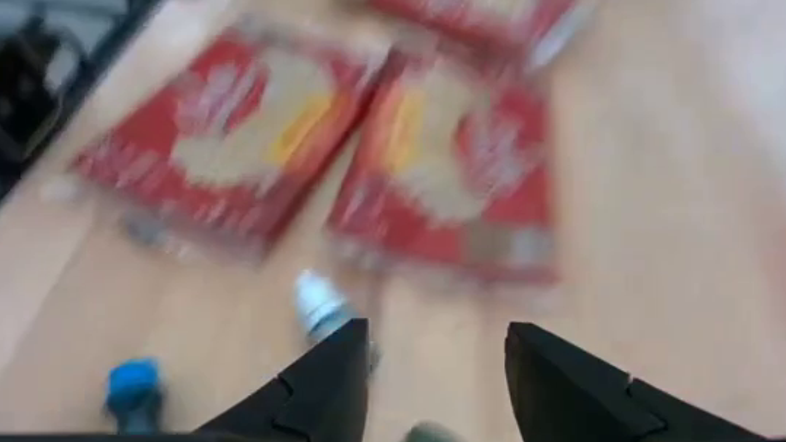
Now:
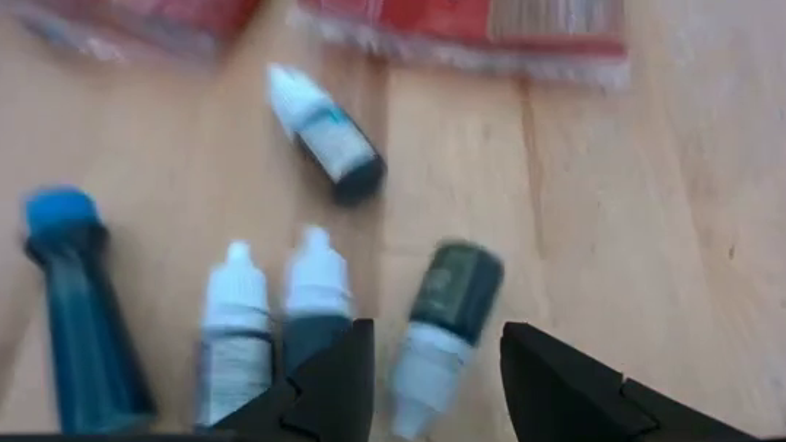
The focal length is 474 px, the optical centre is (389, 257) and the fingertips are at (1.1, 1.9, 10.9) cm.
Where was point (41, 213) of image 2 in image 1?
[124, 379]
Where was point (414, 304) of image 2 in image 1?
out of view
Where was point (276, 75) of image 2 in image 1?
[303, 278]
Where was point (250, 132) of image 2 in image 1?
[278, 317]
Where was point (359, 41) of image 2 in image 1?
[367, 257]
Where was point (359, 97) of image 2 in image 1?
[364, 299]
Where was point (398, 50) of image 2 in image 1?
[395, 268]
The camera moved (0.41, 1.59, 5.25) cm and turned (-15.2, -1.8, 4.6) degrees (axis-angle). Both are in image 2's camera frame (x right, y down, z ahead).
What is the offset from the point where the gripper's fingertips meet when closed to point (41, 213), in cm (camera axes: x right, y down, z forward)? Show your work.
Same point in image 1: (124, 379)
Lens distortion: small
Without the rotation = (124, 379) rotated by (15.2, 1.8, -4.6) degrees = (158, 269)
Disparity in x = 158 - 41 = 117 px
Pixels from centre = 158 - 389 = -231 px
Depth = (focal length * move right - pixels from centre * move ahead) / disparity = (474 * 0.41 - (-231) * 5.25) / 117 = (194.34 - (-1212.75)) / 117 = 1407.09 / 117 = 12.0 cm
Right of the camera = (x - centre x) * depth / focal length = (41 - 389) * 12.0 / 474 = -8.8 cm
Down from the camera = (y - centre y) * depth / focal length = (213 - 257) * 12.0 / 474 = -1.1 cm
From the fingertips = (right, down, depth) - fingertips = (-8.8, -1.1, 12.0) - (1.1, 1.9, 10.9) = (-9.9, -3.0, 1.1) cm
Between the fingers? no
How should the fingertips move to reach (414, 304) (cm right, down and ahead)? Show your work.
Same point in image 1: out of view, so can't triangulate
Depth by eye ~ 12.3 cm
Right of the camera = (x - centre x) * depth / focal length = (414 - 389) * 12.3 / 474 = 0.6 cm
Down from the camera = (y - centre y) * depth / focal length = (304 - 257) * 12.3 / 474 = 1.2 cm
From the fingertips = (right, down, depth) - fingertips = (0.6, 1.2, 12.3) - (1.1, 1.9, 10.9) = (-0.5, -0.7, 1.4) cm
Between the fingers? no
